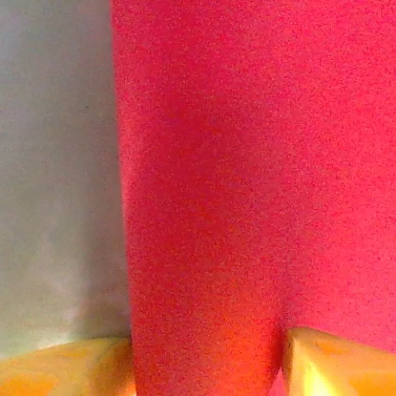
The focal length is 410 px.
The sheet at column 300, row 130 lies roughly 48 mm from the fingertips.
